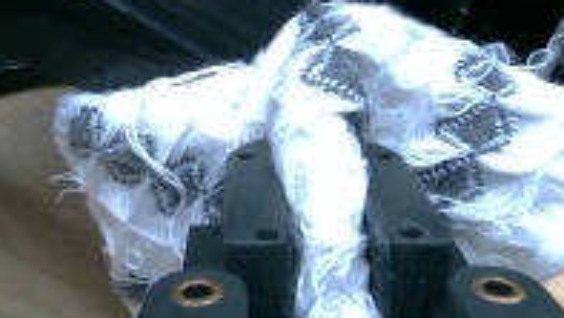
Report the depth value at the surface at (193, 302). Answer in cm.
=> Somewhere near 6.8 cm.
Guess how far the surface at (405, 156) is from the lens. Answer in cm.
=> Around 11.6 cm.
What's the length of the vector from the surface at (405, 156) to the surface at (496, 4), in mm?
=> Around 1828 mm.
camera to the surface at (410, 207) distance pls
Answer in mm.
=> The depth is 84 mm.
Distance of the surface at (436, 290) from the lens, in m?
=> Its depth is about 0.077 m.
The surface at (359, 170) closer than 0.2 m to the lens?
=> yes
